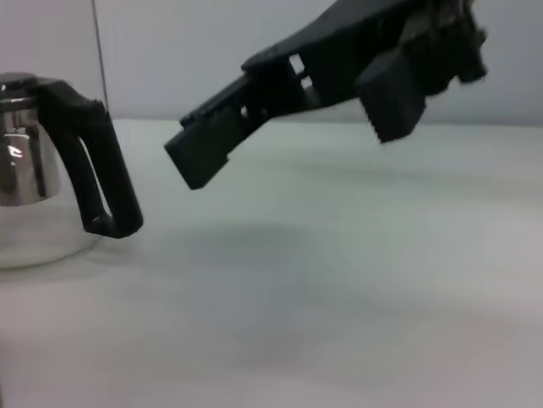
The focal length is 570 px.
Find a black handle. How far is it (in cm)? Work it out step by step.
Position in the image: (72, 118)
Edge pixels: (59, 81), (124, 237)
Apparent size = √((124 - 59)² + (237 - 81)²) = 169 px
Actual size ≈ 10.9 cm
Depth = focal length · actual size / apparent size = 570 · 10.9 / 169 = 36.8 cm
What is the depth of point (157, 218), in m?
0.46
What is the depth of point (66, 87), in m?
0.37
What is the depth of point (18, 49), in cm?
71.1
